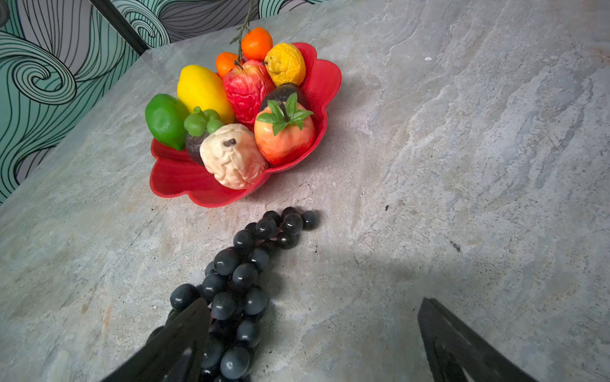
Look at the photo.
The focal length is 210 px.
1. Estimate the position of the apple with respect to the gripper's fingertips: three numbers x, y, z in meters, camera axes x right, y down, z forward.
-0.079, -0.171, 0.170
2. where is the lemon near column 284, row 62 relative to the camera? answer as x, y, z in meters, using x right, y down, z forward.
-0.036, -0.146, 0.268
